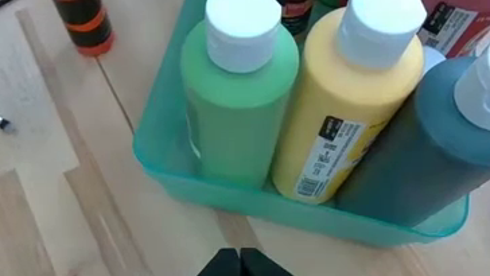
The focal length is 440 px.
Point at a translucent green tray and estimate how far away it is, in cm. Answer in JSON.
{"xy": [160, 146], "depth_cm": 29.2}
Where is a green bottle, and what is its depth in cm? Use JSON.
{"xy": [238, 55], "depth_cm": 15.9}
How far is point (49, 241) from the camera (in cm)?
29.7
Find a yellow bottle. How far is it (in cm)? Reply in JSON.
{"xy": [361, 73], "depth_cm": 17.0}
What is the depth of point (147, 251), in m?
0.293
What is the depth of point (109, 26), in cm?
33.4
